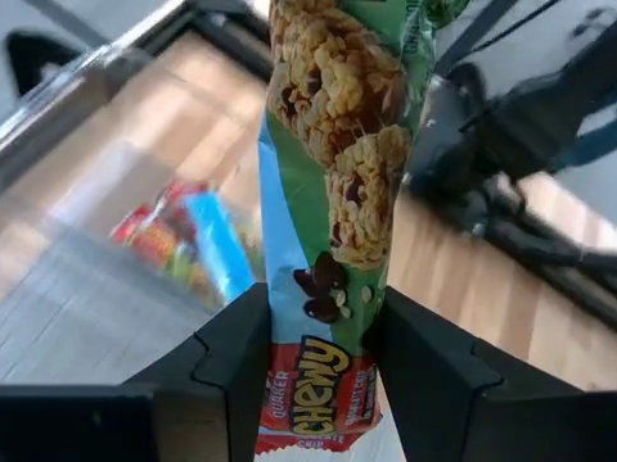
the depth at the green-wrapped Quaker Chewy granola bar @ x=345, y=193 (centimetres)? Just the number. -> 8.0
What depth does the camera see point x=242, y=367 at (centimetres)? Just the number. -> 6.6
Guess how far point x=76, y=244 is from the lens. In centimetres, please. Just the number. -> 33.5
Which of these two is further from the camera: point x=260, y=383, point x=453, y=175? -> point x=453, y=175
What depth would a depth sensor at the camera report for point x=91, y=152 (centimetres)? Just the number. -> 37.2
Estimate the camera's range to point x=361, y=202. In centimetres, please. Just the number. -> 8.0
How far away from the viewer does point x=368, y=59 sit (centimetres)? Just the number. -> 7.2
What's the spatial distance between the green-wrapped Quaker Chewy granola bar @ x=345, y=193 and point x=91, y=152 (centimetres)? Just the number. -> 36.3
